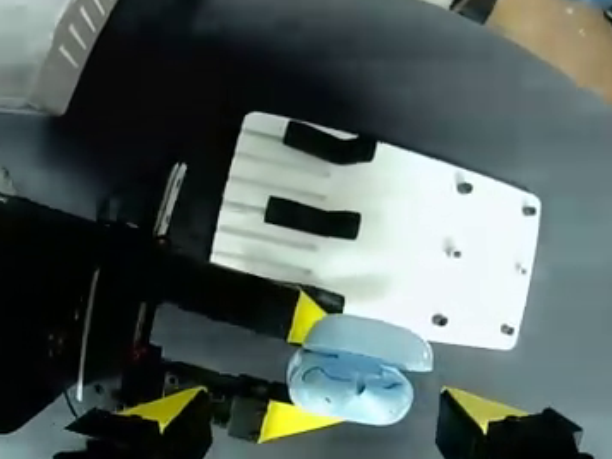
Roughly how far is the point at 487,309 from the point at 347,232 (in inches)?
6.44

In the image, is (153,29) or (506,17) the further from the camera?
(506,17)

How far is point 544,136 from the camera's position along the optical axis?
0.331m

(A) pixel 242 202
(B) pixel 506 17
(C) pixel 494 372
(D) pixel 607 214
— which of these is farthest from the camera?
(B) pixel 506 17

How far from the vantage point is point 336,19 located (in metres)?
0.309

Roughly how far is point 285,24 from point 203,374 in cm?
30.3

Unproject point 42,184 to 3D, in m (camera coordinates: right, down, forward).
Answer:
(-0.245, -0.049, 0.270)

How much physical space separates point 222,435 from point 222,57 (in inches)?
13.26

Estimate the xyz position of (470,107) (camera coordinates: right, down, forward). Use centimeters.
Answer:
(15.9, -12.6, 32.1)

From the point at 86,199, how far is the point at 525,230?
411 mm

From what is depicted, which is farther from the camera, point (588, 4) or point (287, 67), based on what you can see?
point (588, 4)

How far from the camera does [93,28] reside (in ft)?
0.867

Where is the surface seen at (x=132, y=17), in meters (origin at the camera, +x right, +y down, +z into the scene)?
(-0.175, -0.214, 0.288)

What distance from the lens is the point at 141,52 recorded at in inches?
11.33

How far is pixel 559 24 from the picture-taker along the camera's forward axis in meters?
1.216

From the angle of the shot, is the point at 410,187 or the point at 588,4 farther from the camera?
the point at 588,4

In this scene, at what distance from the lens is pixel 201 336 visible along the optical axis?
0.926ft

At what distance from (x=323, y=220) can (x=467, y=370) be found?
0.204 metres

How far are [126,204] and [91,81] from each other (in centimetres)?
13.2

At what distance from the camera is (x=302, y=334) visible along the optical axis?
0.133 metres

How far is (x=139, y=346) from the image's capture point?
130 millimetres

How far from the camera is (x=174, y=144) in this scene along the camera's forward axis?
0.944ft

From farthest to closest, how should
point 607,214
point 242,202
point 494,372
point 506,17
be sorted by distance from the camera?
point 506,17, point 607,214, point 494,372, point 242,202
